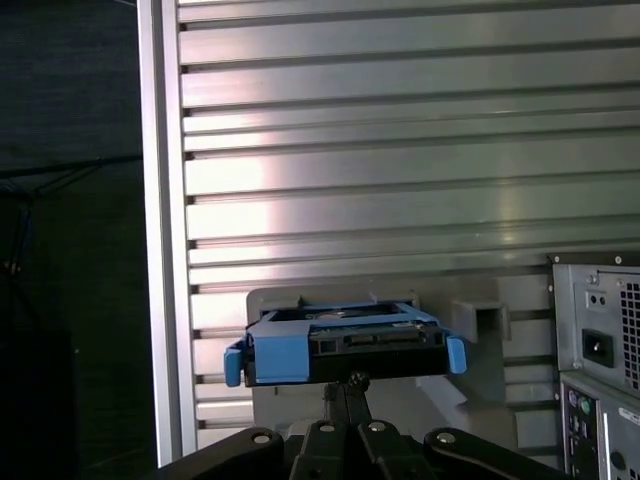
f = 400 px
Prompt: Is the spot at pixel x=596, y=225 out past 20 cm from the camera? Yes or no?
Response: Yes.

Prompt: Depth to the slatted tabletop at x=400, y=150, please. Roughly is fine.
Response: 35 cm.

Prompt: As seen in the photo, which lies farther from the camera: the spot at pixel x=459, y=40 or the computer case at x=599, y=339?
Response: The spot at pixel x=459, y=40.

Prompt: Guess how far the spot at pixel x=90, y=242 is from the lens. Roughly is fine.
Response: 118 cm.

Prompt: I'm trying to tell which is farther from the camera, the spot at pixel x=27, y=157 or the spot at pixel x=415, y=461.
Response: The spot at pixel x=27, y=157.

